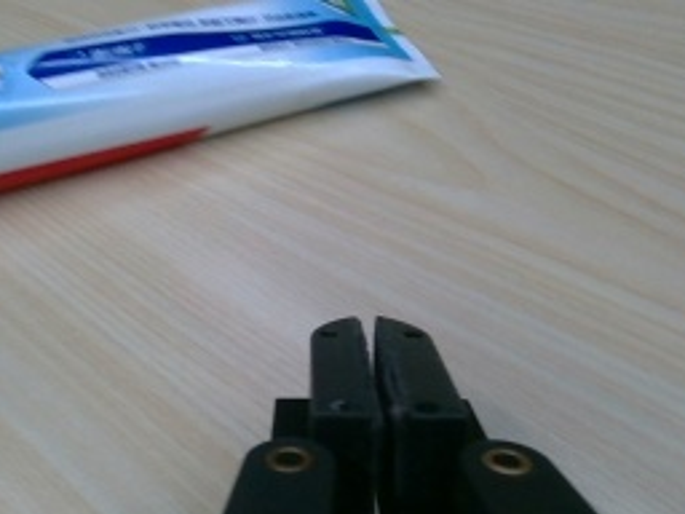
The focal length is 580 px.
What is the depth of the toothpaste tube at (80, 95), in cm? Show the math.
Physical size ≈ 3.7 cm
Endpoints: (69, 39), (94, 167)
Size in pixels = √((94 − 69)² + (167 − 39)²) = 130 px
Distance = focal length × physical size ÷ size in pixels = 580 × 3.7 ÷ 130 = 16.5 cm
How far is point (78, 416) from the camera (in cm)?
13.8
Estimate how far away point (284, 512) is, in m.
0.06
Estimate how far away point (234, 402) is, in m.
0.14
